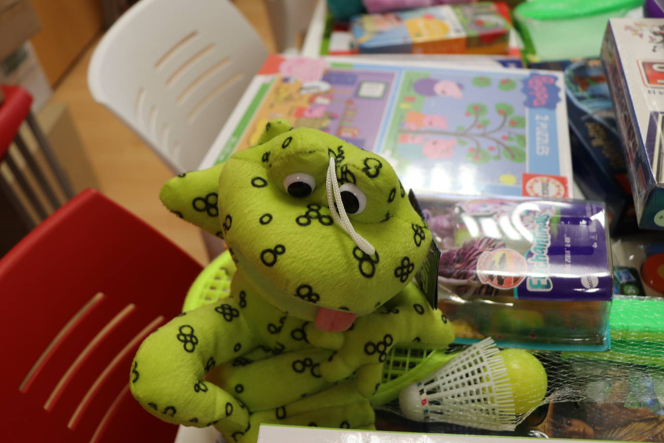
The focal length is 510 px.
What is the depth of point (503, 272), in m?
0.47
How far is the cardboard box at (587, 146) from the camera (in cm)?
68.8
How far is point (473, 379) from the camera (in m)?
0.43
